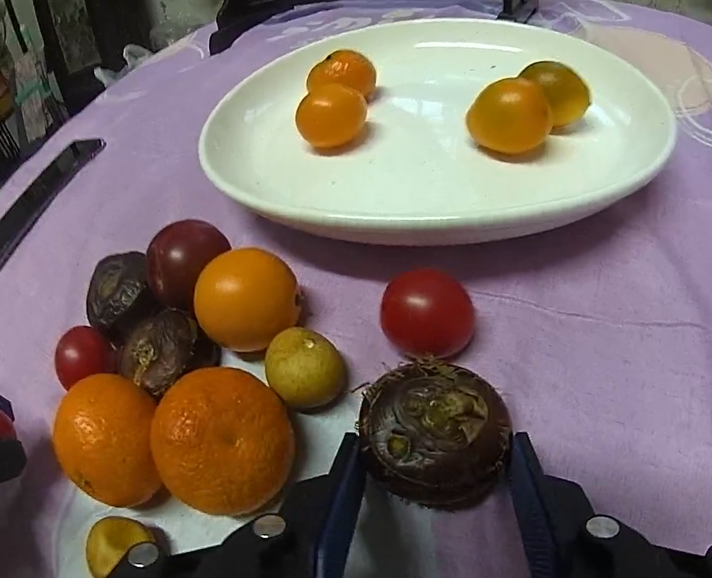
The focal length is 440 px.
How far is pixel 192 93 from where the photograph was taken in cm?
35.7

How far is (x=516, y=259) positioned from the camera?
0.165m

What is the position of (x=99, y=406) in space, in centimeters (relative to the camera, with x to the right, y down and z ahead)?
(-8.2, 3.3, 11.5)

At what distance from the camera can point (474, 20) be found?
0.284 meters

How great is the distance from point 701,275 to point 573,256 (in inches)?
2.34

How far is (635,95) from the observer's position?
0.197 metres

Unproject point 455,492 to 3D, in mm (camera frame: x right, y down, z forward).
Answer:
(25, 54, 104)

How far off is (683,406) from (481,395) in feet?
0.245

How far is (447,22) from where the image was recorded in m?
0.291

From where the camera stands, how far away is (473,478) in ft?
0.334

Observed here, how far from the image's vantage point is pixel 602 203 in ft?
0.435

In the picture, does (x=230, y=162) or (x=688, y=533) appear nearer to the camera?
(x=688, y=533)

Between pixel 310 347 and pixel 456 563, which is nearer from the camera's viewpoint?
pixel 456 563

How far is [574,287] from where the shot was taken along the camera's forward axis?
0.497 ft

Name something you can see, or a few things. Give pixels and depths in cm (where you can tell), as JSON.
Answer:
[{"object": "white oval plate", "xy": [612, 186]}, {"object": "dark brown water chestnut", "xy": [435, 429]}, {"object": "loose red tomato", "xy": [426, 313], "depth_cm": 13.2}]

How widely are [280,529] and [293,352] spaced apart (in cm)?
6.3

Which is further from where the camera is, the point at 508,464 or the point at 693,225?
the point at 693,225

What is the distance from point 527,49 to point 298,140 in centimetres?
17.9
